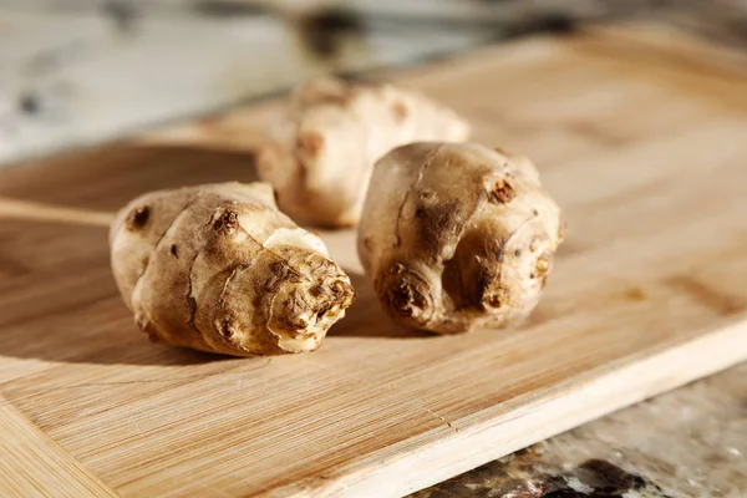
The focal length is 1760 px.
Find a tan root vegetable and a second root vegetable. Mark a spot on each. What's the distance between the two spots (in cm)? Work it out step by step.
Tan root vegetable: at (224, 270), depth ≈ 42.5 cm
Second root vegetable: at (344, 145), depth ≈ 50.9 cm
Gap across the image ≈ 4.5 cm
Depth gap = 50.9 − 42.5 = 8.4 cm
Straight-line distance = √(gap across the image² + depth gap²) = √(4.5² + 8.4²) = 9.5 cm
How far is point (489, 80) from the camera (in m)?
0.66
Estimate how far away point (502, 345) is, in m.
0.45
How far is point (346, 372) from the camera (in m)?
0.44
